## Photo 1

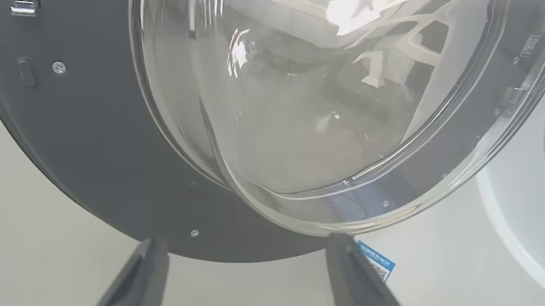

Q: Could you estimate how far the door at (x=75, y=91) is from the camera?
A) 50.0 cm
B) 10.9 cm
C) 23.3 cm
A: C
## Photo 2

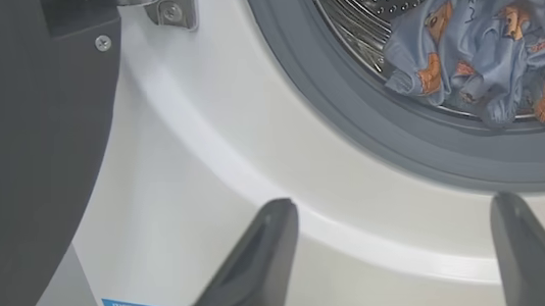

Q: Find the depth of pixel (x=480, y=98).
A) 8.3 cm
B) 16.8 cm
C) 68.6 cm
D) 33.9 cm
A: D
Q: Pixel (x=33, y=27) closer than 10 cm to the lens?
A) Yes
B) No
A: B
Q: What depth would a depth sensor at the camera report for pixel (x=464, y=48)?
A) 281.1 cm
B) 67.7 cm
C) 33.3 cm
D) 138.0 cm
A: C
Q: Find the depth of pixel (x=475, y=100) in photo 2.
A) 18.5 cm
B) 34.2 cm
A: B
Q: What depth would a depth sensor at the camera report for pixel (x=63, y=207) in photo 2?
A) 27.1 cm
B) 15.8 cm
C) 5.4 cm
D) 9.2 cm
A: A
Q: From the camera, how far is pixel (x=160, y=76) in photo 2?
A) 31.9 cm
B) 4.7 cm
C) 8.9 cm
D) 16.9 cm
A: A
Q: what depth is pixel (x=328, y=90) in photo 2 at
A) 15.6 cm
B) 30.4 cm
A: B
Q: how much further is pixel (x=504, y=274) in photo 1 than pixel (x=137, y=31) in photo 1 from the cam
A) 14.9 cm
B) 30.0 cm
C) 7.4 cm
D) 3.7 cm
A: B
